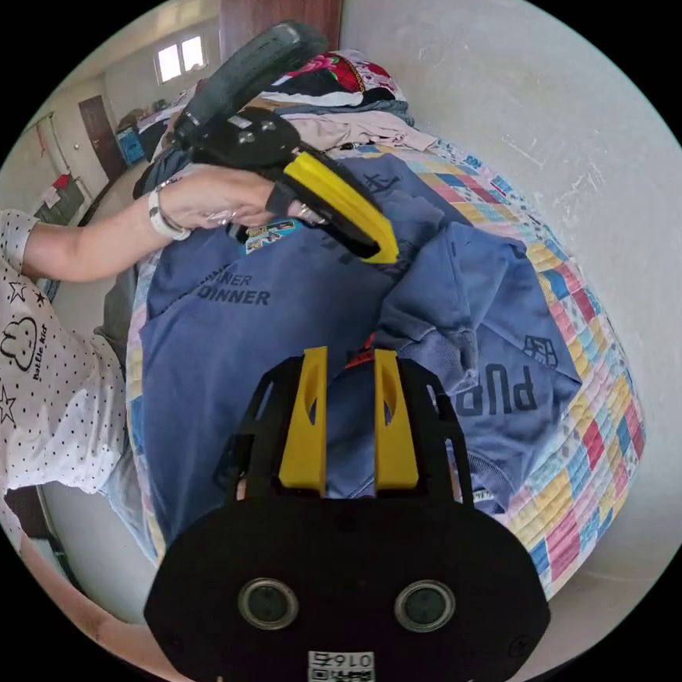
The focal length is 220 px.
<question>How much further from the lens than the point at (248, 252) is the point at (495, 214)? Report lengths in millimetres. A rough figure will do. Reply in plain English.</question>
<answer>The point at (495, 214) is more remote from the camera than the point at (248, 252) by 96 millimeters.</answer>
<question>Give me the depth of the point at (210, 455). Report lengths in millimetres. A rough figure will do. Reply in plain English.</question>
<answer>Looking through the camera, the point at (210, 455) is about 153 millimeters away.</answer>
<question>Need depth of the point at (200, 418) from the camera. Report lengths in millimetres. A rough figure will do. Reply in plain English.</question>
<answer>The distance between the camera and the point at (200, 418) comes out to 166 millimeters.</answer>
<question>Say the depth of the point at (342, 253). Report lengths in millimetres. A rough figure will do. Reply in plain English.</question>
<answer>Seen from the camera, the point at (342, 253) lies at a depth of 264 millimeters.</answer>
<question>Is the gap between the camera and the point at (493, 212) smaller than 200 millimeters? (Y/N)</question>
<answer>N</answer>
